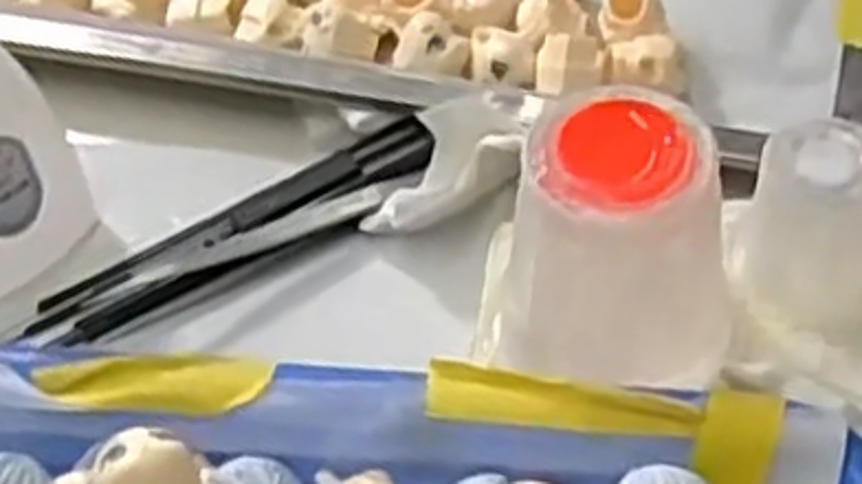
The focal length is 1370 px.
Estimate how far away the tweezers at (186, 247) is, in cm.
35.3
